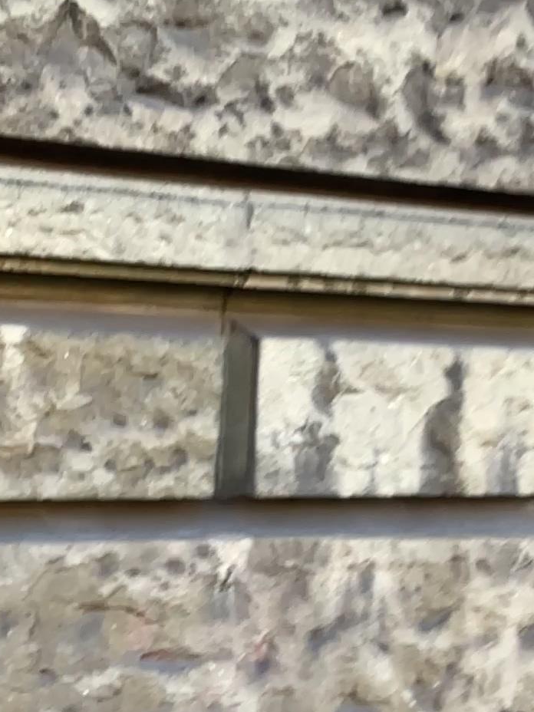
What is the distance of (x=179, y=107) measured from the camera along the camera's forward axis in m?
1.82

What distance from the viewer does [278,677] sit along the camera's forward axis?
6.31 feet

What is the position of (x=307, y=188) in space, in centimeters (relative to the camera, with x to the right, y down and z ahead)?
(6, -26, 191)

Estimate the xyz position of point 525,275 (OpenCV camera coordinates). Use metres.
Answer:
(0.42, -0.13, 2.01)

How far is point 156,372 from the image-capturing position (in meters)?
1.83

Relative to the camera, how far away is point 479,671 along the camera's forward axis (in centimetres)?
205

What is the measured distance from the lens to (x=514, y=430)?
205 centimetres

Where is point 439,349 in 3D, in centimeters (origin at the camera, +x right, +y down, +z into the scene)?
(28, -1, 201)

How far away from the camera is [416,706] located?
6.60ft

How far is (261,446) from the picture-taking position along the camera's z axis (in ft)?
6.23

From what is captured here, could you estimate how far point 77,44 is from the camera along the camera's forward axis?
1.77 meters

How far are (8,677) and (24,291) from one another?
1.81 feet

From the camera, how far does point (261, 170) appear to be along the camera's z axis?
6.17 feet
